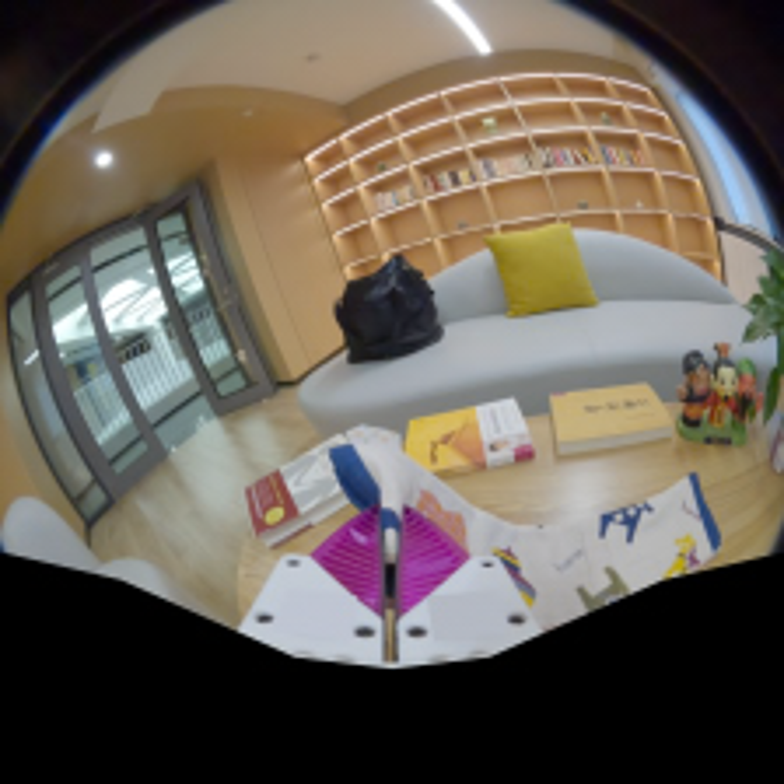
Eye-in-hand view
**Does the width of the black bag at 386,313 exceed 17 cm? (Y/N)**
Y

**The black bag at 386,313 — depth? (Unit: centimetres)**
103.4 cm or so.

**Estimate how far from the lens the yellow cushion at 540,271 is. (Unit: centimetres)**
The yellow cushion at 540,271 sits about 106.3 cm away.

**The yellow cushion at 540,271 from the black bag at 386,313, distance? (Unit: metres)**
approx 0.654 m

